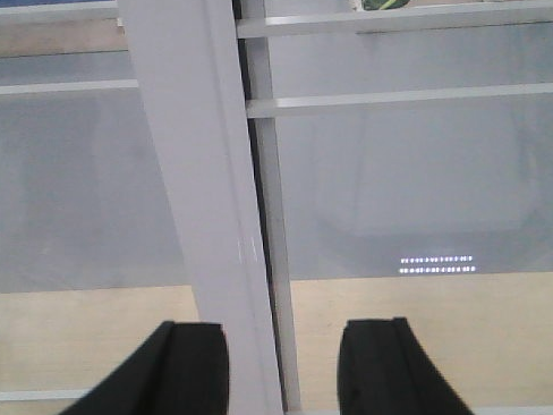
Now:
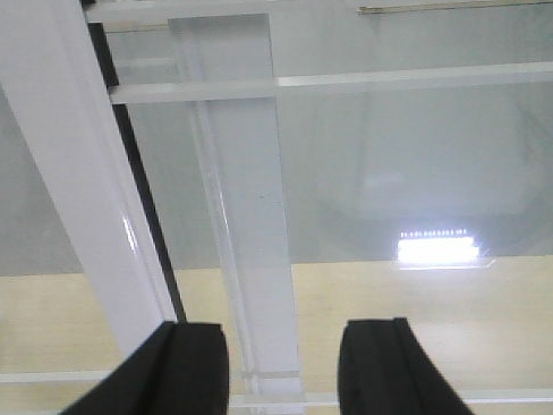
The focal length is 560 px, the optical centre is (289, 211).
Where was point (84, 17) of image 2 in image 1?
moved
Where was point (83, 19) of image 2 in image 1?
moved
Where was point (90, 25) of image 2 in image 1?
moved
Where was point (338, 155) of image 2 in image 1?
[337, 174]
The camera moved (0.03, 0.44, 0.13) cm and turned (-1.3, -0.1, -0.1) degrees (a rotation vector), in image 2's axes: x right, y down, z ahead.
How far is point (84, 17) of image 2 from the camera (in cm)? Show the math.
In image 1: it moved, so can't triangulate
Estimated depth ≈ 38.2 cm
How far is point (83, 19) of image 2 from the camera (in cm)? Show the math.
In image 1: it moved, so can't triangulate
Estimated depth ≈ 38.3 cm
